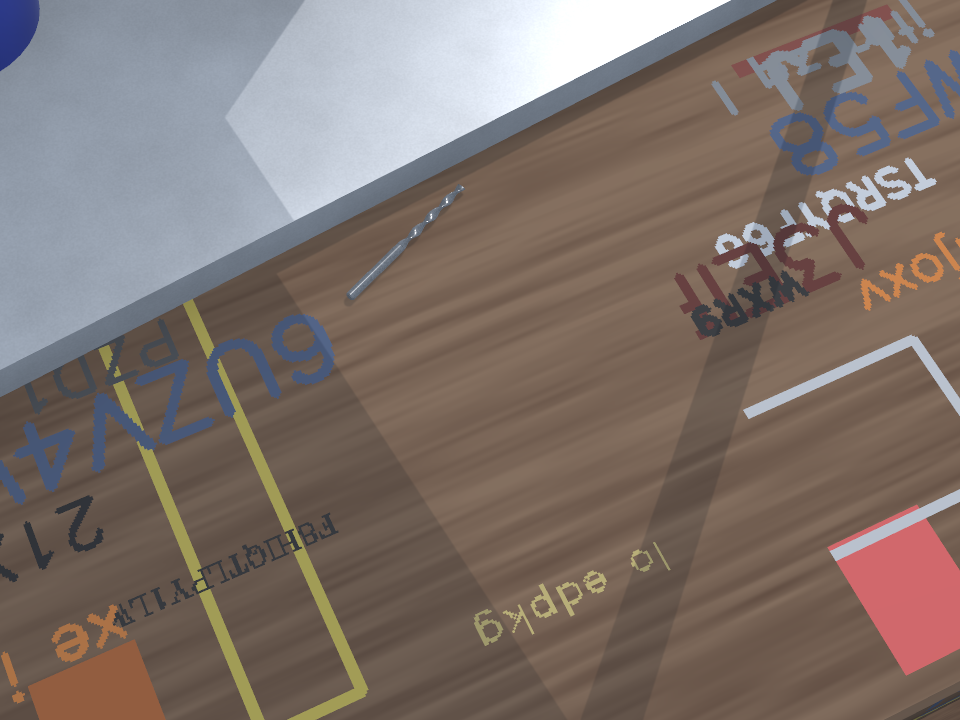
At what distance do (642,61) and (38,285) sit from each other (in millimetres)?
207

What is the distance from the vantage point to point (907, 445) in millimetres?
440

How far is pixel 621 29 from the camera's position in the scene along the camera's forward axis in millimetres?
490

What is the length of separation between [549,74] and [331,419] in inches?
5.29

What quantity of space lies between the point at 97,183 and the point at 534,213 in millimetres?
136

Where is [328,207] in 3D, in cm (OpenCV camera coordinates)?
(-4.7, -4.7, 46.0)

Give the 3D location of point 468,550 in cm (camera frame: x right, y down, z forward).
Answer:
(-0.3, 5.4, 42.3)

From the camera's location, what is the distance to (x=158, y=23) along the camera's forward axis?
488mm

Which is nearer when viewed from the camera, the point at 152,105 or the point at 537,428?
the point at 537,428

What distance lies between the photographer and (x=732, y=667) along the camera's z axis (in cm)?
40.9

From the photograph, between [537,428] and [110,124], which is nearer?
[537,428]

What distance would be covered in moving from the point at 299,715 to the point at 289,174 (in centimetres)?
16.5

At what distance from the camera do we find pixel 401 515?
0.427 m

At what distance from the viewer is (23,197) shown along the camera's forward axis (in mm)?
457

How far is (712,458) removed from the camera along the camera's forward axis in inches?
17.20

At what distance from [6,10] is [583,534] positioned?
0.237m

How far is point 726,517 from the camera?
42.9 cm

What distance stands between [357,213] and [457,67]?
0.058 m

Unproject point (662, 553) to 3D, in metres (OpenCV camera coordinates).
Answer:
(0.052, 0.055, 0.423)

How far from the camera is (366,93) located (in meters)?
0.477
